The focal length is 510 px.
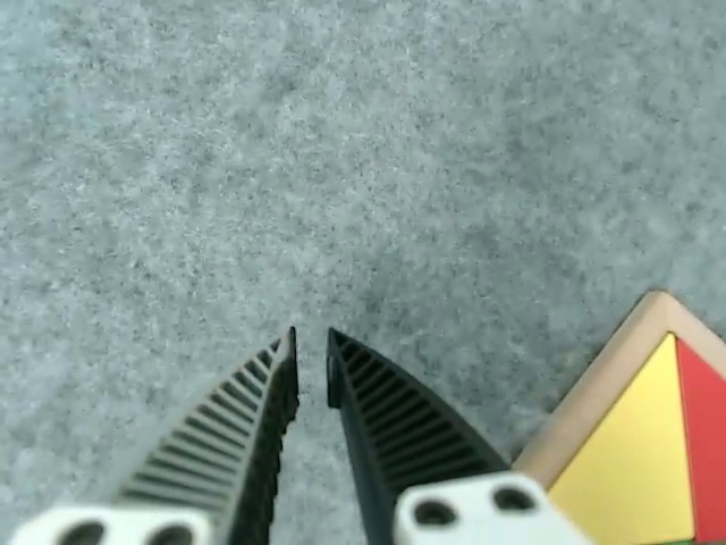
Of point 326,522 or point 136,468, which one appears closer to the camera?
point 136,468

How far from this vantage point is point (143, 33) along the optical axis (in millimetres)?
170

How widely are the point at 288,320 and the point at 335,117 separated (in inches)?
2.72

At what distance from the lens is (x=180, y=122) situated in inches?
6.64

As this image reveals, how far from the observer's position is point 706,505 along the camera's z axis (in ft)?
0.519

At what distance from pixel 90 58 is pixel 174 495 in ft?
0.498

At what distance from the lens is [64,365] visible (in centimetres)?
16.2

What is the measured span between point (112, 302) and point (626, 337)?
16.5cm

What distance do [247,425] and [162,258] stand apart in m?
0.090

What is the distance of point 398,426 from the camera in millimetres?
95

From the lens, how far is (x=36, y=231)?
16.5 centimetres

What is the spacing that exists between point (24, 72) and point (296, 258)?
0.109m

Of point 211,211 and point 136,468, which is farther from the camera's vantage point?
point 211,211

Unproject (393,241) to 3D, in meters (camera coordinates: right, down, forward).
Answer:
(0.010, -0.012, 0.169)

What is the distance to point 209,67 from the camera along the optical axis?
17.0 centimetres

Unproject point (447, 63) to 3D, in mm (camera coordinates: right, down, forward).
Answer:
(29, -72, 173)

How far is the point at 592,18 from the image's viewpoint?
176 millimetres

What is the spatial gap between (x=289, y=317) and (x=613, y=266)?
0.109 metres

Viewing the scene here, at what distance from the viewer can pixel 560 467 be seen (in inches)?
6.26

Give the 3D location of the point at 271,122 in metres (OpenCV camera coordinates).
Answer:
(-0.030, -0.051, 0.170)
